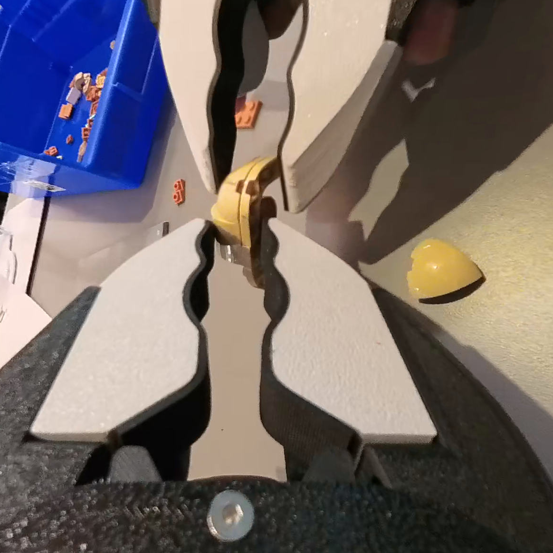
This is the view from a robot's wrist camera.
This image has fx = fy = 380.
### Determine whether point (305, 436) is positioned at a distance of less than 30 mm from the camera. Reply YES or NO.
NO

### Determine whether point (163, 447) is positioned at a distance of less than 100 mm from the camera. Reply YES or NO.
YES

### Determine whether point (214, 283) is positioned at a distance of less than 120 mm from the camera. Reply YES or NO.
NO

